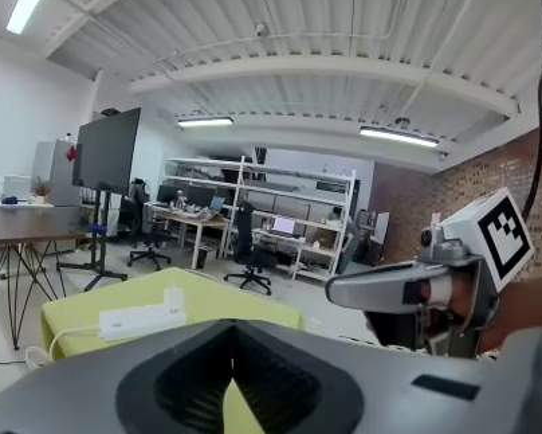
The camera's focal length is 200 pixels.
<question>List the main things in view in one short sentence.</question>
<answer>There is a large screen on a stand, office chairs, desks, shelves, a cloth-covered table, a power strip and a robotic gripper with a square marker.</answer>
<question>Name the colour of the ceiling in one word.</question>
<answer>White</answer>
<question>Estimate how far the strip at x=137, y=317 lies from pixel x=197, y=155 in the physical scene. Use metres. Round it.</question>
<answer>around 5.3 m</answer>
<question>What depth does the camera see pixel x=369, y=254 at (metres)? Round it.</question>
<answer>around 6.3 m</answer>
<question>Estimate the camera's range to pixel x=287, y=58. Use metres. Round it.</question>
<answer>around 2.0 m</answer>
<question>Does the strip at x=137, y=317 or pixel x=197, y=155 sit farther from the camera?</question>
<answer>pixel x=197, y=155</answer>
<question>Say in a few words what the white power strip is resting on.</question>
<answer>On the yellow-green table surface</answer>
